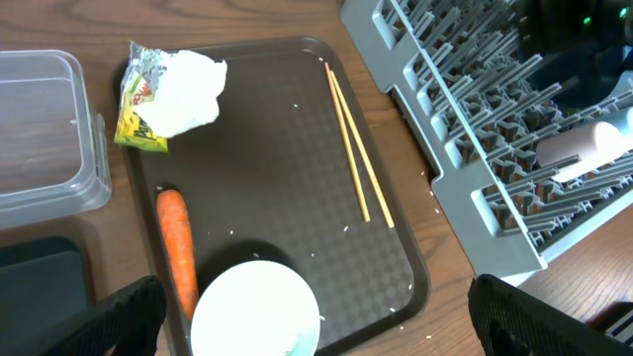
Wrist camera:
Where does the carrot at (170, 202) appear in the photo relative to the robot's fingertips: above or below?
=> above
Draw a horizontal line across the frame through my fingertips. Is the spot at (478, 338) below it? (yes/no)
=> yes
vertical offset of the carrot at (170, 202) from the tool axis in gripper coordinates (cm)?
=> down: 9.6 cm
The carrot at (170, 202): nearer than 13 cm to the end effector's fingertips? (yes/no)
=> no
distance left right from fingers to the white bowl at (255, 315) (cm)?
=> left: 6.5 cm
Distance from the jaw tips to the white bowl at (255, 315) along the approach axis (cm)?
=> 16.4 cm
